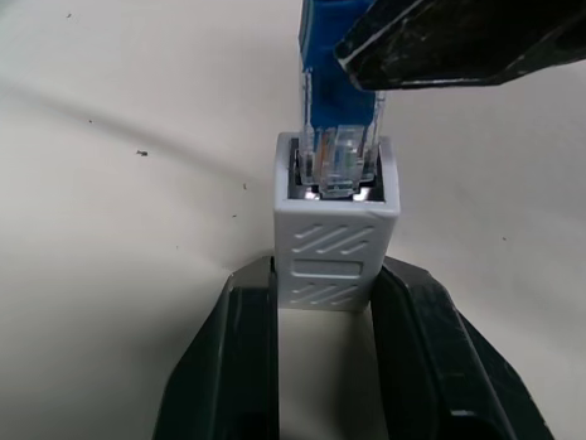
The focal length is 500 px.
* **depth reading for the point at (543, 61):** 6.6 cm
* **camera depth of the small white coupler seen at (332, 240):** 8.4 cm
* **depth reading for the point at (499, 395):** 6.3 cm
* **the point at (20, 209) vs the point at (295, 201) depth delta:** 3.5 cm
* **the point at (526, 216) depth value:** 12.2 cm
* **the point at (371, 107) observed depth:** 7.6 cm
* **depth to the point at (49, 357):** 9.2 cm
